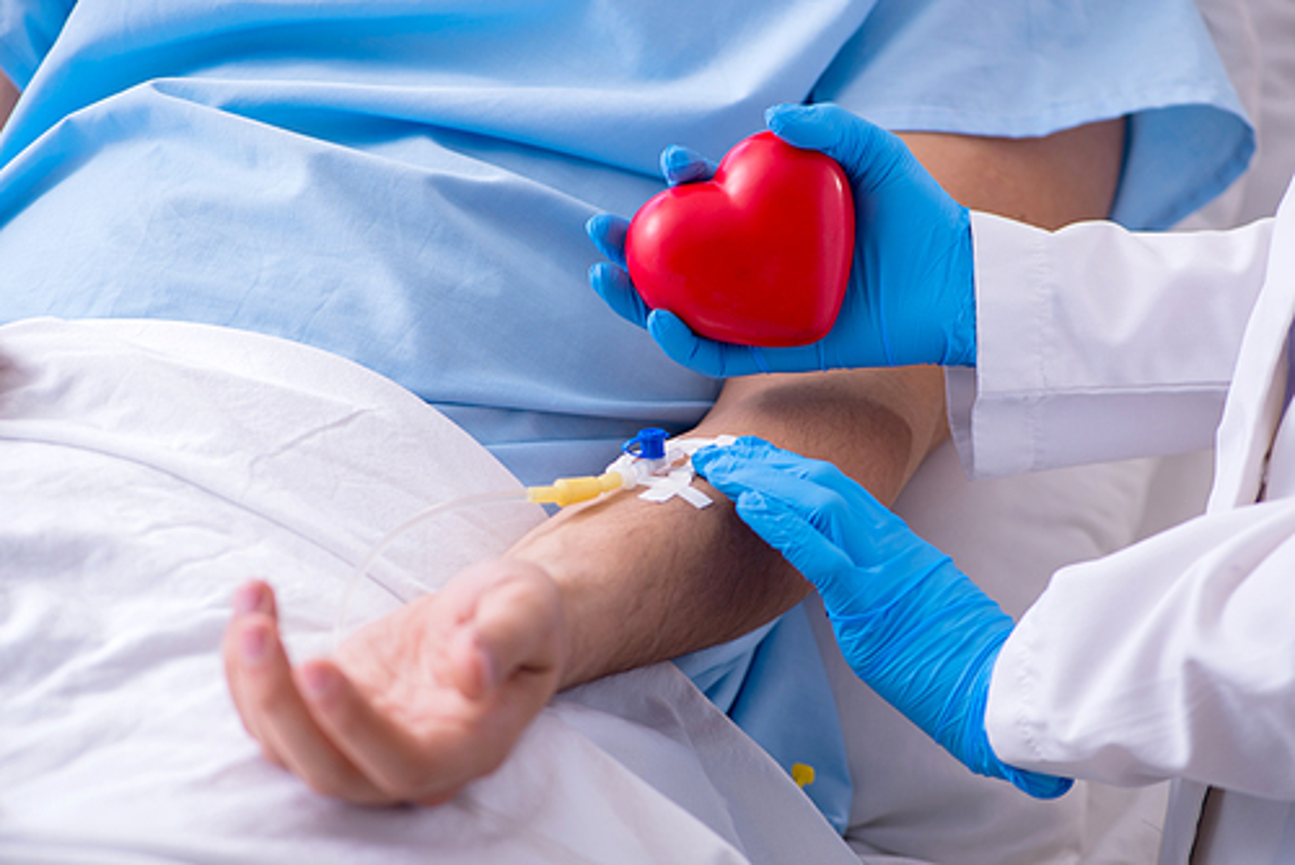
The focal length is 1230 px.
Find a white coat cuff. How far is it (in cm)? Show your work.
Location: (1003, 348)
Endpoints: (990, 475), (1013, 221)
Size in the image = √((1013 - 990)² + (475 - 221)²) = 255 px
True size ≈ 11.0 cm
Distance = focal length × true size / size in the image = 1230 × 11.0 / 255 = 53.1 cm
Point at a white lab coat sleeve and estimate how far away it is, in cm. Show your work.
Location: (1099, 343)
Endpoints: (949, 410), (1265, 265)
Size in the image = √((1265 - 949)² + (410 - 265)²) = 348 px
True size ≈ 14.9 cm
Distance = focal length × true size / size in the image = 1230 × 14.9 / 348 = 52.7 cm
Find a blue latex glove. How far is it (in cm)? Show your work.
Location: (884, 270)
Endpoints: (594, 280), (967, 249)
Size in the image = √((967 - 594)² + (280 - 249)²) = 374 px
True size ≈ 16.5 cm
Distance = focal length × true size / size in the image = 1230 × 16.5 / 374 = 54.3 cm
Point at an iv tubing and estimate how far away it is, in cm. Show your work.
Location: (485, 498)
Endpoints: (337, 604), (630, 475)
Size in the image = √((630 - 337)² + (604 - 475)²) = 320 px
True size ≈ 12.3 cm
Distance = focal length × true size / size in the image = 1230 × 12.3 / 320 = 47.3 cm
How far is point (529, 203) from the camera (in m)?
0.562
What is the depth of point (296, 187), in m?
0.546
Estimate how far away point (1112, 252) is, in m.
0.534
